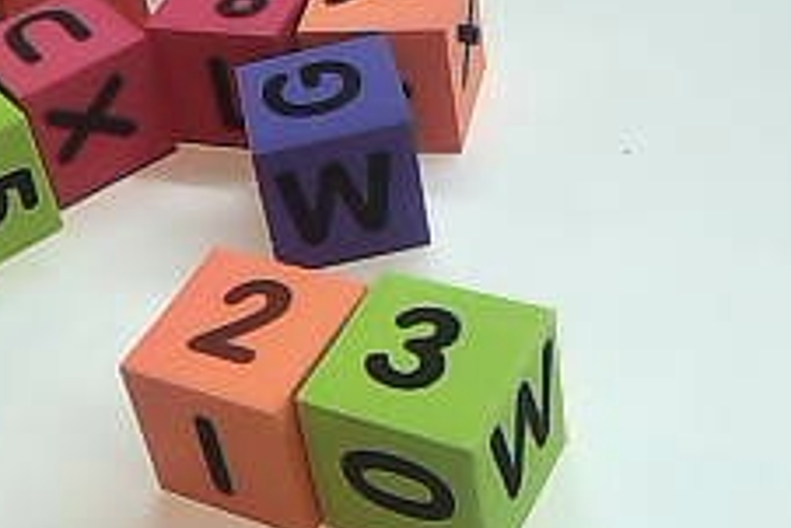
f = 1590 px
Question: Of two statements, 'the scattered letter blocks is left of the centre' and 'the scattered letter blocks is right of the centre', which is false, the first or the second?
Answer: the second

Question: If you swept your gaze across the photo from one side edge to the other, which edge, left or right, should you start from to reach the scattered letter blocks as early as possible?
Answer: left

